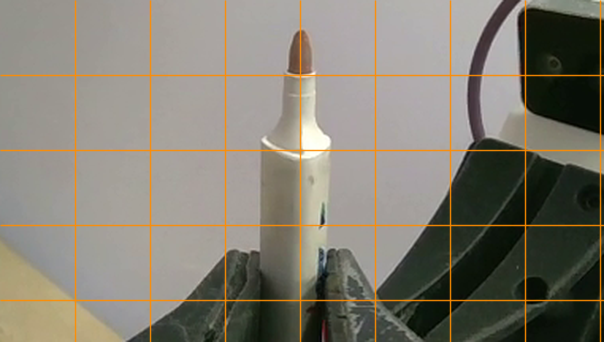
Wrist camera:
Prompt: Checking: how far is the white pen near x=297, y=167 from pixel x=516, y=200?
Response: approx. 3.9 in

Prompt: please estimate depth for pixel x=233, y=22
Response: approx. 27.0 in

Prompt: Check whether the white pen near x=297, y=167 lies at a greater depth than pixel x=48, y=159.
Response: no

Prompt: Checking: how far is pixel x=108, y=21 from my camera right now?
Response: approx. 27.2 in

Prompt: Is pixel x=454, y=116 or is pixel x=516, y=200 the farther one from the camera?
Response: pixel x=454, y=116

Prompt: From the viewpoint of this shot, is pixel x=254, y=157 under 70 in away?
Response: yes

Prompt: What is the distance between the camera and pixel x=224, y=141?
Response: approx. 28.0 in

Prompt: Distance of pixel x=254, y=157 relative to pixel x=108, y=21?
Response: approx. 7.9 in

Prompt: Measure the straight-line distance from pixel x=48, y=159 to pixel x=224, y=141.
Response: approx. 7.3 in

